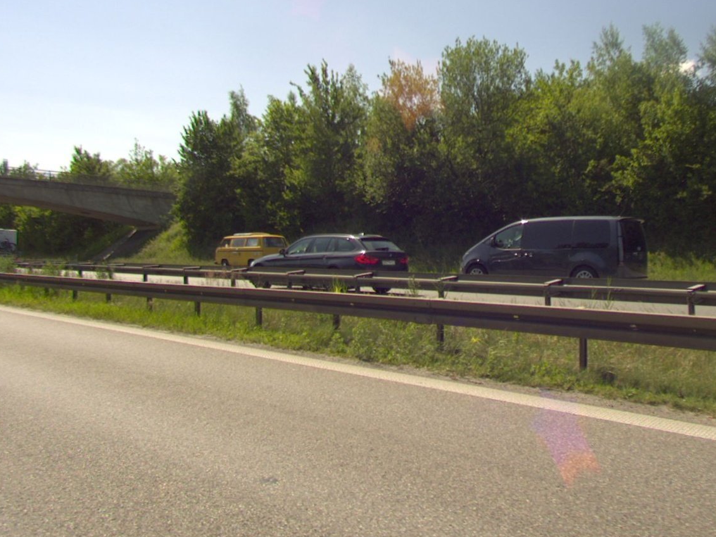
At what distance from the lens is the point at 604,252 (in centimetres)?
1491

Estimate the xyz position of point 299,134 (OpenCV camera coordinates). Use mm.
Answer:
(-4577, -10204, 49496)

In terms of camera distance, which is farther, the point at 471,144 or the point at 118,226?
the point at 118,226

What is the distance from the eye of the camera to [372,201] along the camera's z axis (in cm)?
4203

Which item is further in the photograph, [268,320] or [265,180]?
[265,180]

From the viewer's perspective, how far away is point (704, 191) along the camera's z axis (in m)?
25.7

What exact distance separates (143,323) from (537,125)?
3119 centimetres

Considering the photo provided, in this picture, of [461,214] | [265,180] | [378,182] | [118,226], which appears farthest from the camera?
[118,226]

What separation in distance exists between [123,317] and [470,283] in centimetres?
686

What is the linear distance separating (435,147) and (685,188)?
571 inches

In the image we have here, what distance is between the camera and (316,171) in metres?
47.6

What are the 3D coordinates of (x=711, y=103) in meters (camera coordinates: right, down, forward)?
(16.41, -7.42, 27.73)

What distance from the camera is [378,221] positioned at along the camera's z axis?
4474cm

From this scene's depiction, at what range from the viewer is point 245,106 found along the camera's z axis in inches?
2480

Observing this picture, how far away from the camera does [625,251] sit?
1455cm

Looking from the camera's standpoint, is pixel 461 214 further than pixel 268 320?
Yes

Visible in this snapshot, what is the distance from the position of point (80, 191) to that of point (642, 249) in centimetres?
6007

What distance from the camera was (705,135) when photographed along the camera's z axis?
27.7 m

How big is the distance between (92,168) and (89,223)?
20.8 ft

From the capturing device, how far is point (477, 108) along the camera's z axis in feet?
113

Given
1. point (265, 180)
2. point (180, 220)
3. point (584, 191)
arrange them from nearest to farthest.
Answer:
1. point (584, 191)
2. point (265, 180)
3. point (180, 220)

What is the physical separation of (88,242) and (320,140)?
40567 mm

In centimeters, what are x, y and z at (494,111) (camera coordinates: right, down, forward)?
(773, -866, 3494)
